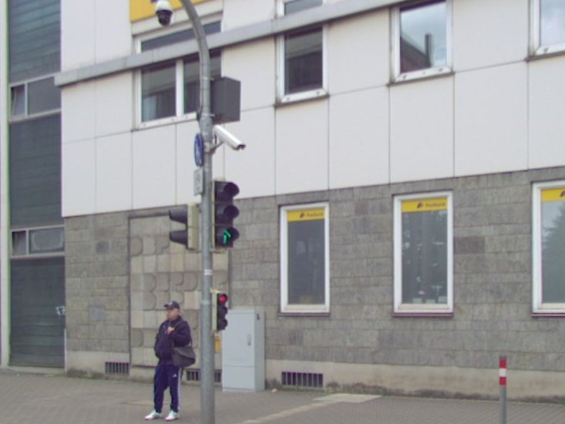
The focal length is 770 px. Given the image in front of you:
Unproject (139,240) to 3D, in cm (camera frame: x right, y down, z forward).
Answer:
(-295, 59, 1594)

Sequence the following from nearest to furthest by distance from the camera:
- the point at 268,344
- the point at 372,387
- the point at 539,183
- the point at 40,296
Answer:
the point at 539,183 → the point at 372,387 → the point at 268,344 → the point at 40,296

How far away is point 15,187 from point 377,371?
458 inches

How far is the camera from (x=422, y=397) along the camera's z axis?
1217 cm

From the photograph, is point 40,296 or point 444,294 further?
point 40,296

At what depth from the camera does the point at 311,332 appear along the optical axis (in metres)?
13.4

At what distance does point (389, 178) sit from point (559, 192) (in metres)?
2.75

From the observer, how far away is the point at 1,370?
64.1 feet

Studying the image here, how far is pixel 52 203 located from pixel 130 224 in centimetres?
391

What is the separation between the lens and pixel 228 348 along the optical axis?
14012mm

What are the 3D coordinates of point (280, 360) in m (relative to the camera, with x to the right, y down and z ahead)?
(-0.02, 2.60, 13.72)

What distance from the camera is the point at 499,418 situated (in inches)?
399

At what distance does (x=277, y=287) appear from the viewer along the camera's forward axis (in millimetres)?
13991

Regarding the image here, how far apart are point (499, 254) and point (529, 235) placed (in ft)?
1.70

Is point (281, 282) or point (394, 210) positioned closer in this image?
point (394, 210)

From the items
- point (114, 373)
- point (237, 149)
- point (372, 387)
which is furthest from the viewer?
point (114, 373)

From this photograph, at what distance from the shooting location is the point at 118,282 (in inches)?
639

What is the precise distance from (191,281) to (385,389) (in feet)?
15.0

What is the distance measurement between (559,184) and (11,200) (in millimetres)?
13958

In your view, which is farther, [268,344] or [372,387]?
[268,344]

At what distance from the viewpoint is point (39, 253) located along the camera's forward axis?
1925 centimetres

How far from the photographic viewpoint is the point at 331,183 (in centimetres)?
1347

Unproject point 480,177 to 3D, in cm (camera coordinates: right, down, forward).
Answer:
(306, -50, 1196)
